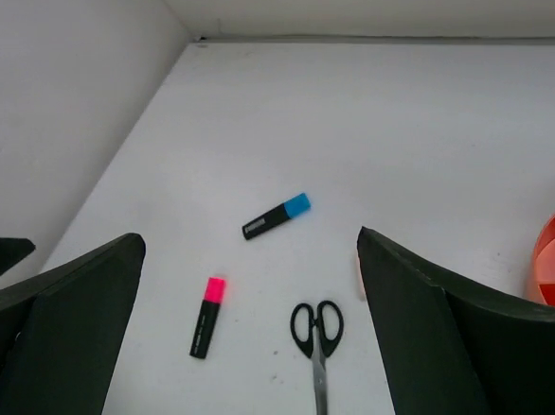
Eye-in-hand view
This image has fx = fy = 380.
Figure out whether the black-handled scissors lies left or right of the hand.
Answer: right
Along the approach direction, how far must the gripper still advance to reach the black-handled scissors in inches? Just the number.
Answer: 1.9
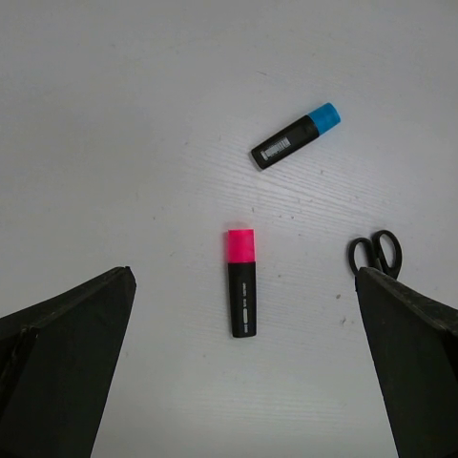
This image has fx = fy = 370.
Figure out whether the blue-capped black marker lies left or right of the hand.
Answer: right
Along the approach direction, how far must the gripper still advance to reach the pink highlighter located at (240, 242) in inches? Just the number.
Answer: 5.4
